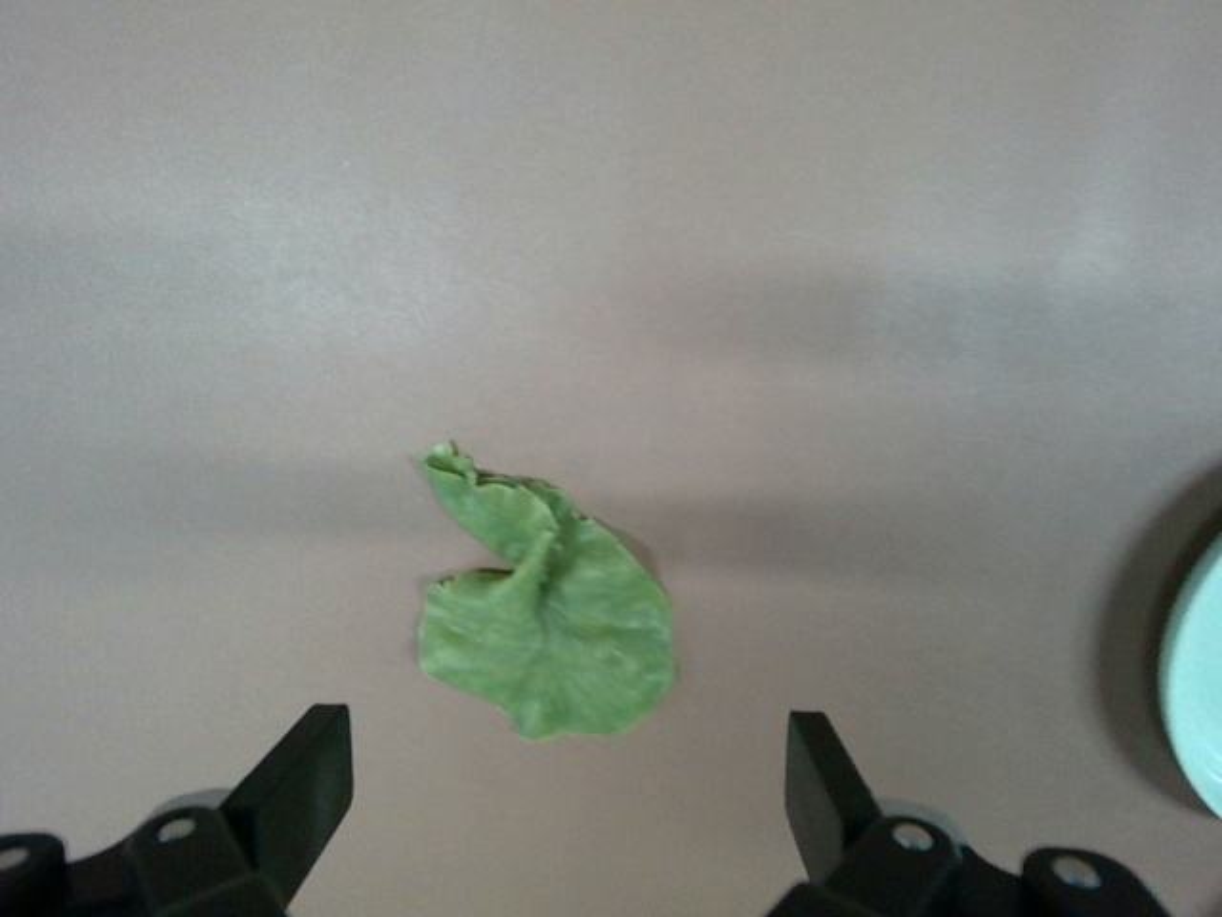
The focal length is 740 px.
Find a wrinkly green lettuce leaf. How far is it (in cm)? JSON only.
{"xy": [558, 639], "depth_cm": 33.1}
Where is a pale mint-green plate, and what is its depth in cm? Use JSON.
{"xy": [1190, 667], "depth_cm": 32.3}
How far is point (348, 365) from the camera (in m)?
0.313
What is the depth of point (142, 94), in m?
0.290
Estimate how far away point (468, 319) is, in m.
0.309
